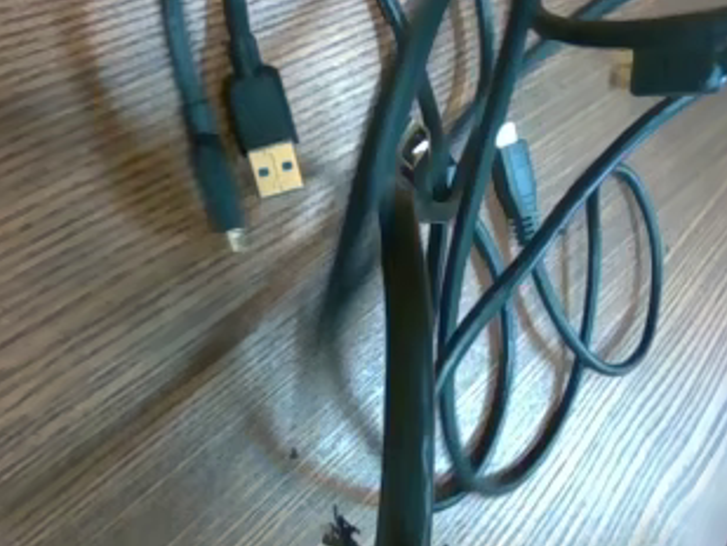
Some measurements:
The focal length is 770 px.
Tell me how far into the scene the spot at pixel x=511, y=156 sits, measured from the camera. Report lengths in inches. 11.1 inches.
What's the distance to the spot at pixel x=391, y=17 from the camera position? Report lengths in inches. 9.6 inches.
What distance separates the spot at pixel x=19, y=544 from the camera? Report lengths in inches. 6.2 inches.
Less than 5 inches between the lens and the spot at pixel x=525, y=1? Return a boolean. False
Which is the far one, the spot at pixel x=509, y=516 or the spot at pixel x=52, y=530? The spot at pixel x=509, y=516.
